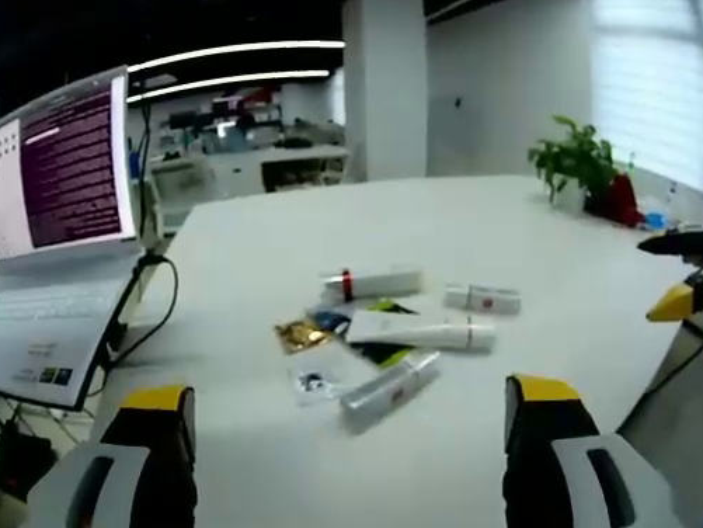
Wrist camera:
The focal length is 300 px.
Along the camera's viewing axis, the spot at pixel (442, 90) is 332.5 centimetres out.
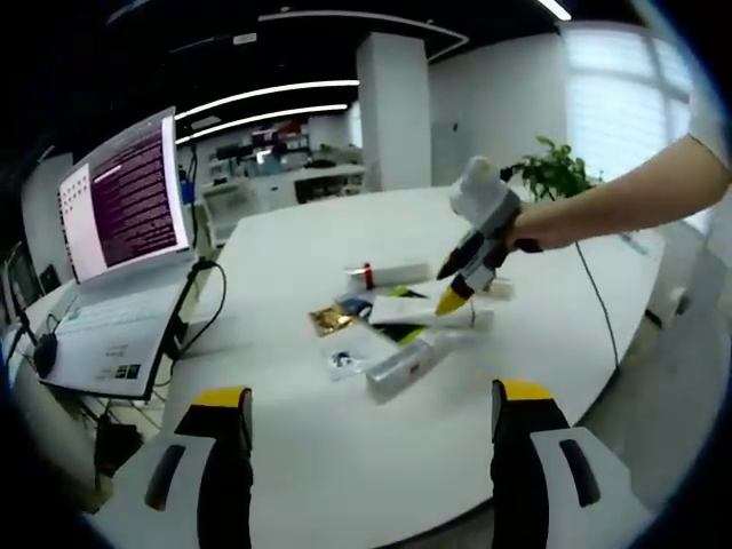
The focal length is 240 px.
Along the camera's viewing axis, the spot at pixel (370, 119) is 267.2 centimetres out.
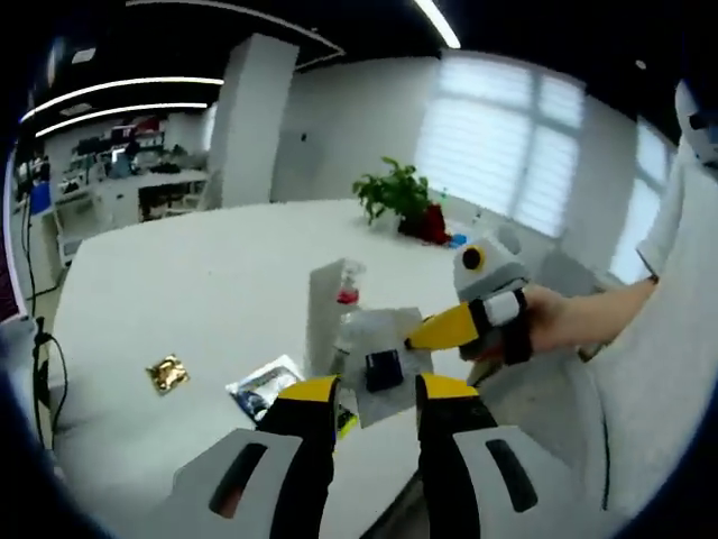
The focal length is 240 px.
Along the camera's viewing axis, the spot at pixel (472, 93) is 182.0 centimetres out.
